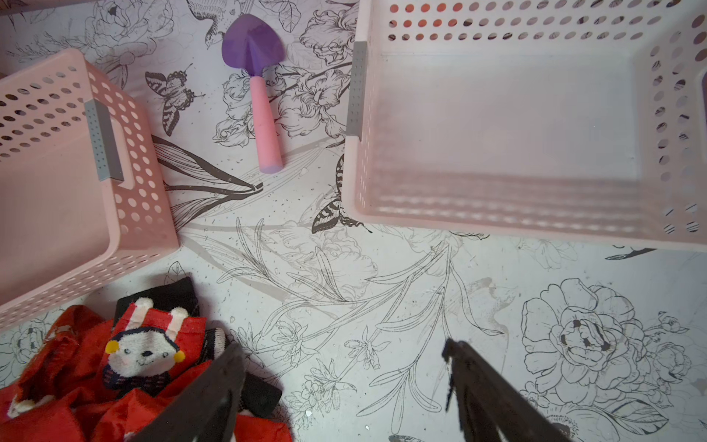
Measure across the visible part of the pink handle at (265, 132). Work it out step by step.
Actual size ≈ 10.4 cm
Edge pixels: (256, 76), (272, 173)
Apparent size = √((272 − 256)² + (173 − 76)²) = 98 px
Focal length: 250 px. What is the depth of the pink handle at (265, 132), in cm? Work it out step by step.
Distance = focal length × actual size / apparent size = 250 × 10.4 / 98 = 26.5 cm
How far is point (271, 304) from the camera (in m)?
0.27
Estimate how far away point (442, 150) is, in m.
0.27
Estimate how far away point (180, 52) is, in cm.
33.3
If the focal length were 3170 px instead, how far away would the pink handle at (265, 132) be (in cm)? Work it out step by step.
Distance = focal length × actual size / apparent size = 3170 × 10.4 / 98 = 336.4 cm
